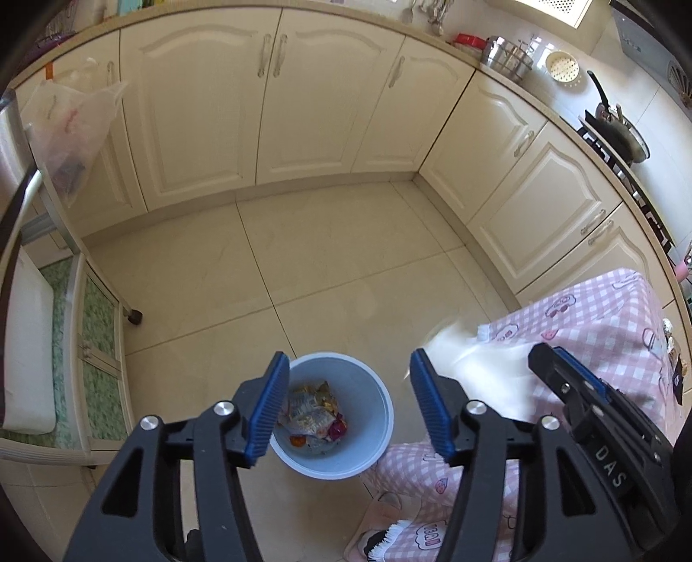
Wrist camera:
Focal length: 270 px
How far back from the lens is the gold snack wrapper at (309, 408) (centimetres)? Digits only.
62.2
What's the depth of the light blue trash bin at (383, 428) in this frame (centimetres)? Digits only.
47.1
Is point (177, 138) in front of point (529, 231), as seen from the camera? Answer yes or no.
yes
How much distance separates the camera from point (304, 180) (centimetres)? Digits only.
104.5
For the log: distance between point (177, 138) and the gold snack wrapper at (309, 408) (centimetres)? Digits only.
86.9
